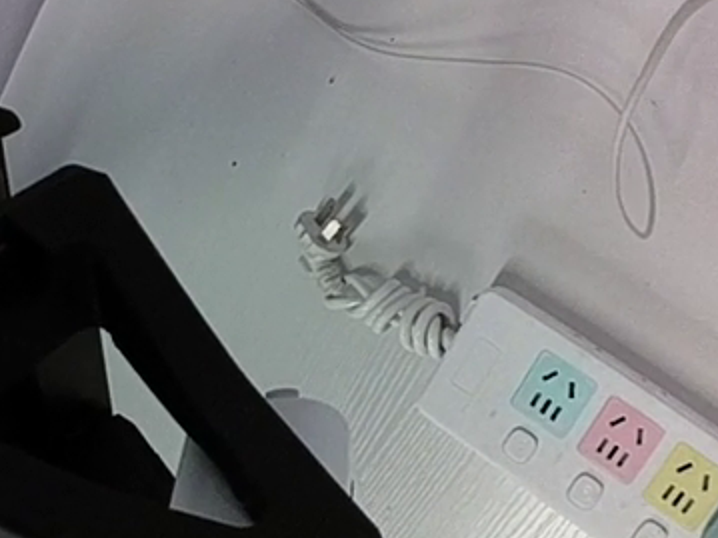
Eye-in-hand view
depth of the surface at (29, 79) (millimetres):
582
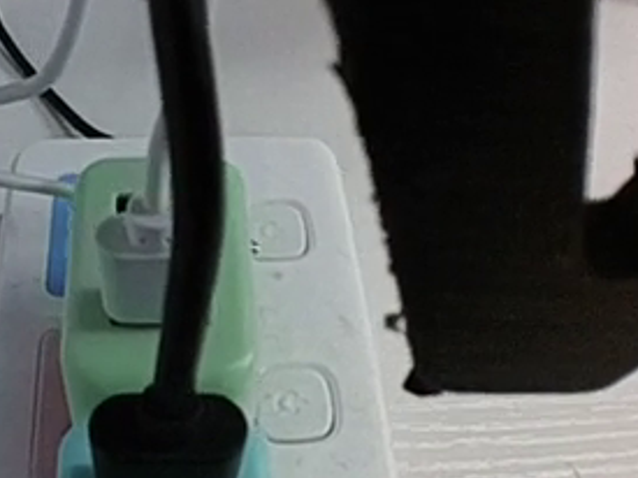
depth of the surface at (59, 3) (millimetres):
251
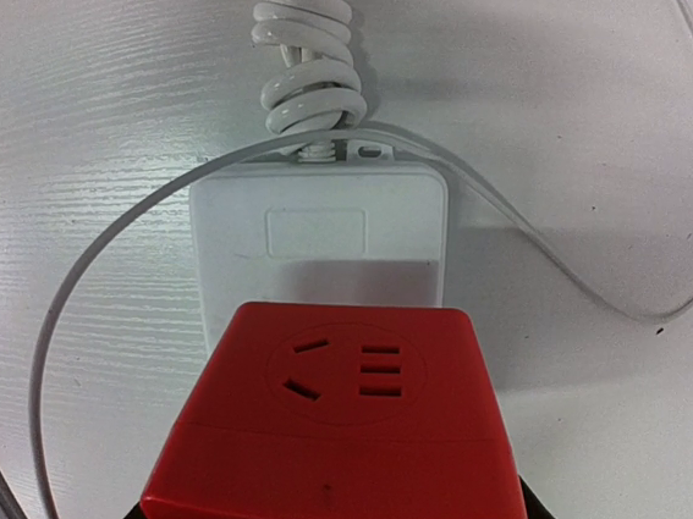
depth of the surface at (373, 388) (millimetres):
73
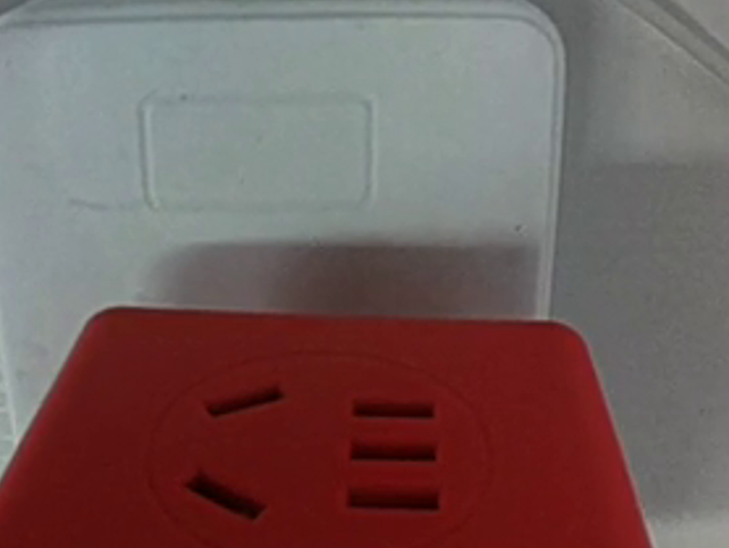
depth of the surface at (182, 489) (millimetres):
73
